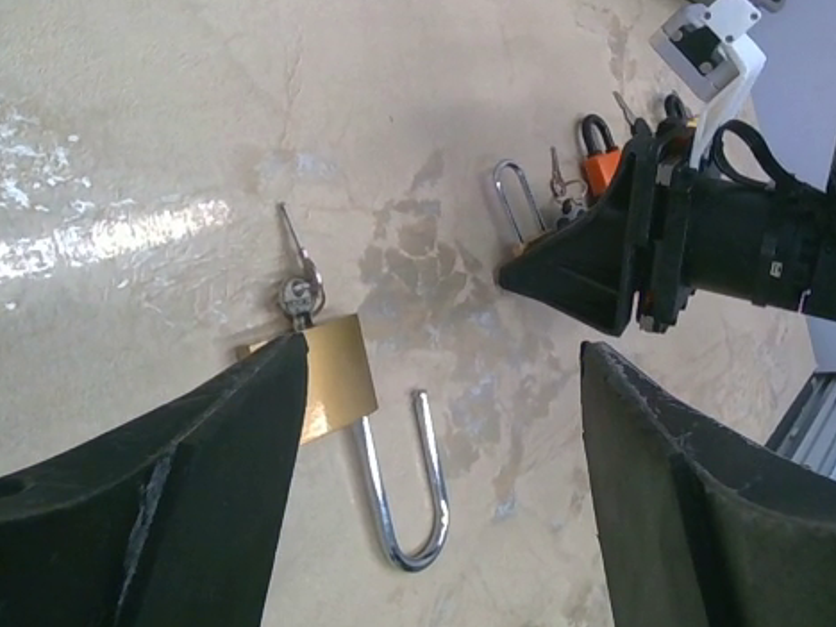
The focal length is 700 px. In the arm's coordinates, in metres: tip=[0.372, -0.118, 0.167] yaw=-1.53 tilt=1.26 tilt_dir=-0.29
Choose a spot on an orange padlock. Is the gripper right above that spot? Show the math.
Orange padlock: at (601, 161)
Where the gripper would land: (149, 388)
Gap right in the image ≈ 0.279 m
Gap up in the image ≈ 0.167 m
Image right, in the arm's axes = (cos(yaw), sin(yaw)) = (cos(-1.53), sin(-1.53)) = (0.041, -0.999)
Image up, in the arm's axes = (-sin(yaw), cos(yaw)) = (0.999, 0.041)
Move = gap right · image right + gap up · image up = 0.279 · (0.041, -0.999) + 0.167 · (0.999, 0.041) = (0.178, -0.272) m
Goal = tip + move = (0.372, -0.118) + (0.178, -0.272) = (0.550, -0.390) m
Distance to move = √(0.178² + (-0.272)²) = 0.325 m
Lined up (within 0.02 m)? 0.325 ≥ 0.02, so no
